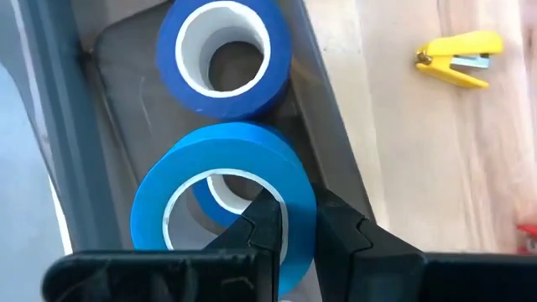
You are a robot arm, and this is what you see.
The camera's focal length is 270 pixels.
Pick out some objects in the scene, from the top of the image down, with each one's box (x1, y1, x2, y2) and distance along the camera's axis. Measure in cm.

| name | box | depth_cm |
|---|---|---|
| dark blue tape roll | [157, 0, 292, 119] | 12.0 |
| gray plastic bin | [0, 0, 373, 250] | 18.0 |
| yellow stapler | [415, 31, 503, 88] | 14.9 |

